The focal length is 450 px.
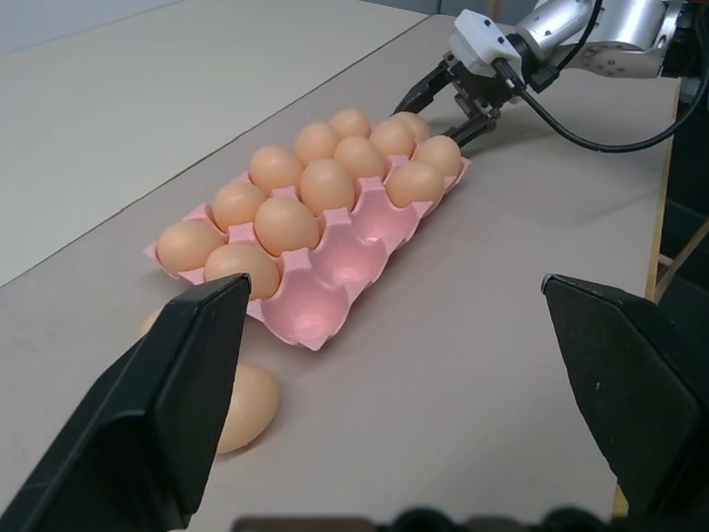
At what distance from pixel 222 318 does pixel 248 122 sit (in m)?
0.406

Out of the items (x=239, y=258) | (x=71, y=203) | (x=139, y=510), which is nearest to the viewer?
(x=139, y=510)

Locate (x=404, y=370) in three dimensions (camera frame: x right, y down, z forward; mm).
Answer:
(28, 59, 253)

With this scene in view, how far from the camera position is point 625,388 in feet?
0.242

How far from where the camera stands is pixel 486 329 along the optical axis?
275mm

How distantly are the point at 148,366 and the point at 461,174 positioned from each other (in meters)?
0.332

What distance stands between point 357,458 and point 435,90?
336mm

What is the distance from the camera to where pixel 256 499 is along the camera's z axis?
0.203m

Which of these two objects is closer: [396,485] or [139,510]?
[139,510]

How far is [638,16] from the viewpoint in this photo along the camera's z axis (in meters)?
0.332

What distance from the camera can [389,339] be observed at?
26.9 centimetres

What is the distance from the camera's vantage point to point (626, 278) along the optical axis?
0.307 meters

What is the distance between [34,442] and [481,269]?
28.0 centimetres

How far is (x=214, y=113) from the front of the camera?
1.520 ft

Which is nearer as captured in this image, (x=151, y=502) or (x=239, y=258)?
(x=151, y=502)

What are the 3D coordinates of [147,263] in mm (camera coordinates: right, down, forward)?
(-146, -2, 312)

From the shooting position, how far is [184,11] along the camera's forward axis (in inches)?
27.44

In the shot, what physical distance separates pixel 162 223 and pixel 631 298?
32.9 cm

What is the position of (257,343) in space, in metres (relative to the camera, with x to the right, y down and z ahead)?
(-0.058, 0.046, 0.266)

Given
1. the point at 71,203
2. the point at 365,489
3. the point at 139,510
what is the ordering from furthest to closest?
the point at 71,203, the point at 365,489, the point at 139,510

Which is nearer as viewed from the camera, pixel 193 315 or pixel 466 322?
pixel 193 315

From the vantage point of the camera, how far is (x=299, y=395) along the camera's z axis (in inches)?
9.50

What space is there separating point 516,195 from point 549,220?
3.7 centimetres
